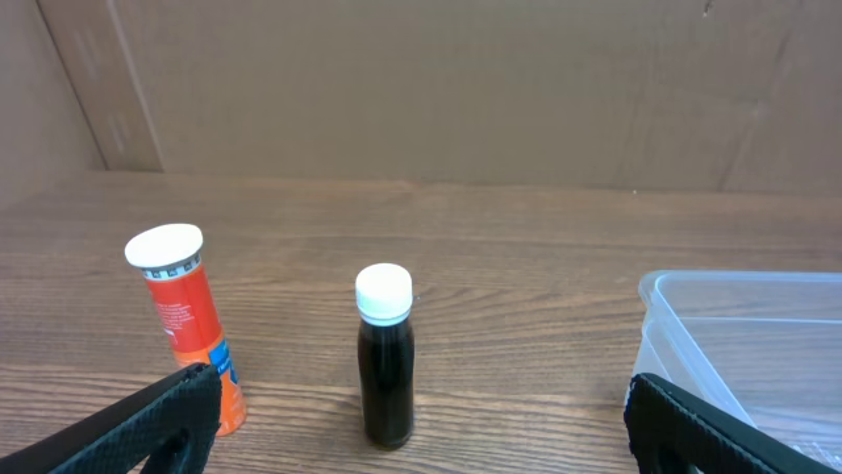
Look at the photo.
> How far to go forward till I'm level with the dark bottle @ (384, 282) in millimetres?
118 mm ahead.
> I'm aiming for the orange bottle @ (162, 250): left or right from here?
Should be left.
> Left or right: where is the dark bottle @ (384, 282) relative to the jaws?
Confirmed: left.
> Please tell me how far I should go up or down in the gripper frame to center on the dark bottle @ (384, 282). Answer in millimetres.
For the arm to point straight at the dark bottle @ (384, 282), its up/down shift in the gripper's frame is 46 mm down.
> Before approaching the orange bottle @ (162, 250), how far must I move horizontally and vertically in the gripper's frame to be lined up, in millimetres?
The gripper should go 124 mm left and 23 mm down.
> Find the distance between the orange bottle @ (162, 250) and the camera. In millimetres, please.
Depth: 203 mm.
